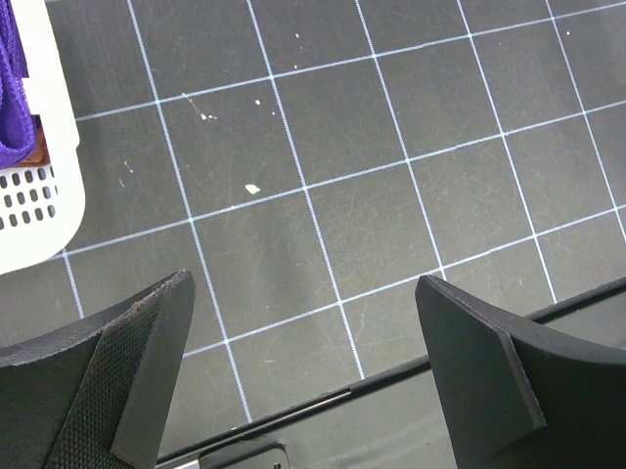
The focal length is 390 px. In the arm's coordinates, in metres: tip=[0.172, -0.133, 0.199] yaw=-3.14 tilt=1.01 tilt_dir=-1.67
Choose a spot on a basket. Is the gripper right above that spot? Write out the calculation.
Basket: at (42, 199)
Spot straight below the gripper: (273, 283)
Gap right in the image ≈ -0.186 m
Gap up in the image ≈ 0.066 m
Image right, in the arm's axes = (cos(yaw), sin(yaw)) = (cos(-3.14), sin(-3.14)) = (-1.000, -0.002)
Image up, in the arm's axes = (-sin(yaw), cos(yaw)) = (0.002, -1.000)
Move = gap right · image right + gap up · image up = -0.186 · (-1.000, -0.002) + 0.066 · (0.002, -1.000) = (0.186, -0.066) m
Target = tip + move = (0.172, -0.133) + (0.186, -0.066) = (0.358, -0.199) m
Length of the move = √(0.186² + (-0.066)²) = 0.197 m
Lined up (within 0.02 m)? 0.197 ≥ 0.02, so no
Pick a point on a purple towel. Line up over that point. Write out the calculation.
Purple towel: at (18, 139)
Spot straight below the gripper: (273, 283)
Gap right in the image ≈ -0.171 m
Gap up in the image ≈ 0.092 m
Image right, in the arm's axes = (cos(yaw), sin(yaw)) = (cos(-3.14), sin(-3.14)) = (-1.000, -0.002)
Image up, in the arm's axes = (-sin(yaw), cos(yaw)) = (0.002, -1.000)
Move = gap right · image right + gap up · image up = -0.171 · (-1.000, -0.002) + 0.092 · (0.002, -1.000) = (0.171, -0.092) m
Target = tip + move = (0.172, -0.133) + (0.171, -0.092) = (0.343, -0.225) m
Length of the move = √(0.171² + (-0.092)²) = 0.194 m
Lined up before moving (within 0.02 m)? 0.194 ≥ 0.02, so no
